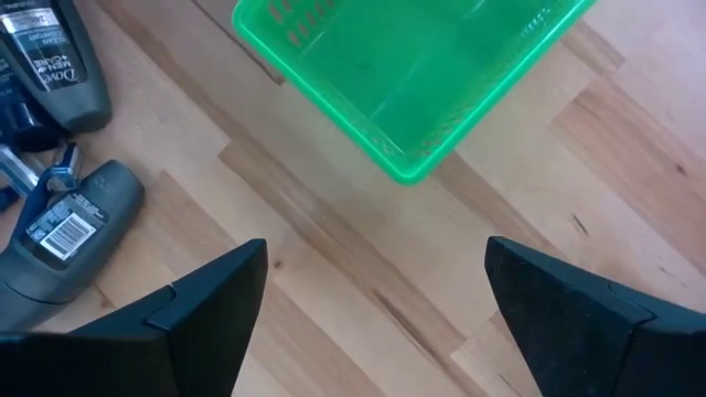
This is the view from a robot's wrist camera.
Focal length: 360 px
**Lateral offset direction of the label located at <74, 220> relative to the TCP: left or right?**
left

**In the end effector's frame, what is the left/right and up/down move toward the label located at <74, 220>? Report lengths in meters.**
left: 0.167 m; down: 0.026 m

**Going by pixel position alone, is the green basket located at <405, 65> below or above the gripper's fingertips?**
above

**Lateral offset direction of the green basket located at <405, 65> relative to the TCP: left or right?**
right

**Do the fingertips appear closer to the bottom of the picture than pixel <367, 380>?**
no

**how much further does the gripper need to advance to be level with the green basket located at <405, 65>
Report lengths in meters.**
0.123 m

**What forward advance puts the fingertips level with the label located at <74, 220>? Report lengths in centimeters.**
8.6 cm

